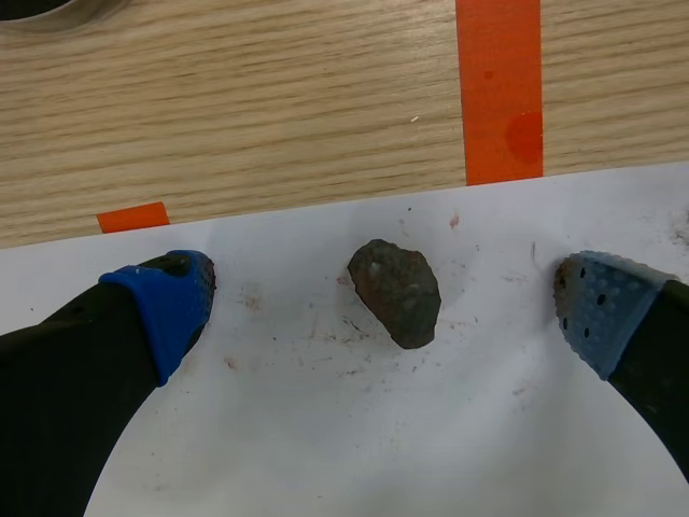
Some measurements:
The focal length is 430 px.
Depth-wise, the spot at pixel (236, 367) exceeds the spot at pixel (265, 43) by 23 millimeters.
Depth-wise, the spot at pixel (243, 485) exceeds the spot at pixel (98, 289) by 59 millimeters.
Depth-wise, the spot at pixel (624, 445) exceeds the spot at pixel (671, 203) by 20 millimeters.
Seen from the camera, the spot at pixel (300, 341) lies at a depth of 127 millimeters.
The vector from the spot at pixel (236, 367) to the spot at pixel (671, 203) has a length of 131 millimeters.
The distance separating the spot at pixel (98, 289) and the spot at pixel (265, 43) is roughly 71 millimeters.
